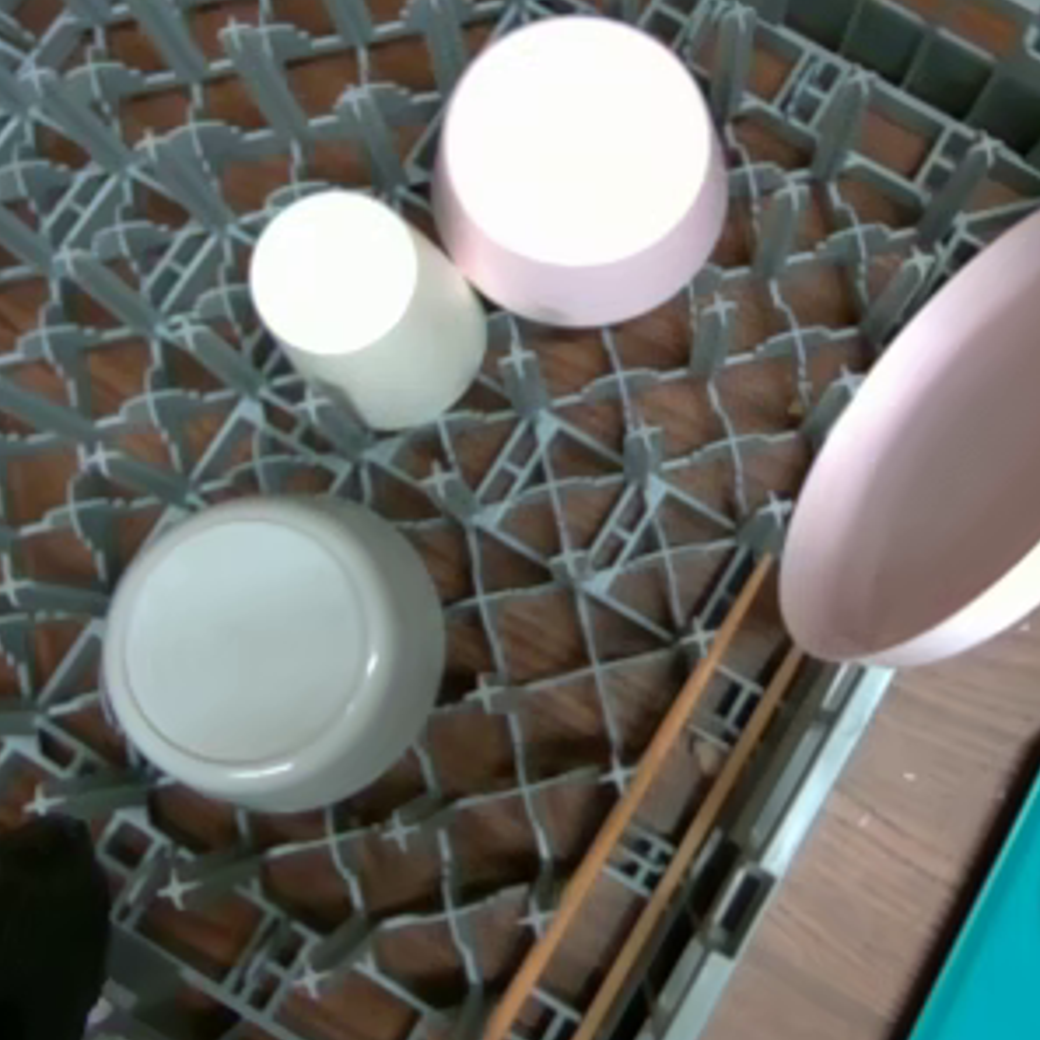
The teal serving tray at (1027,1038), when compared with the white cup at (274,618) in the photo, sits on the right.
In the photo, the white cup at (274,618) appears, relative to the pink dish at (1013,425), more to the left.
the on-screen vertical direction for getting the white cup at (274,618) to the teal serving tray at (1027,1038) is down
Considering only the image's vertical axis, the way the pink dish at (1013,425) lies from the teal serving tray at (1027,1038) is up.
